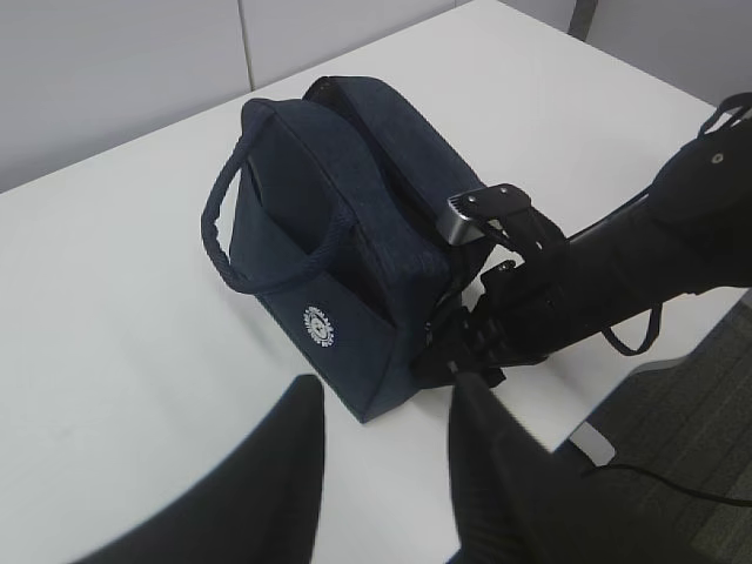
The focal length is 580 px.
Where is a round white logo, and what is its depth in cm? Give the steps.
Pixel: (320, 328)
Edge pixels: (309, 306), (328, 345)
Size in the image = √((328 − 309)² + (345 − 306)²) = 43 px
Physical size ≈ 3.4 cm
Depth = focal length × physical size / size in the image = 580 × 3.4 / 43 = 45.9 cm
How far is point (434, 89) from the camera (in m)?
0.784
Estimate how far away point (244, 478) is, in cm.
8.0
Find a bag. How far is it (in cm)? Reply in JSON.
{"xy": [348, 176], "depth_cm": 36.2}
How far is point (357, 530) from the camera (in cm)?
42.1
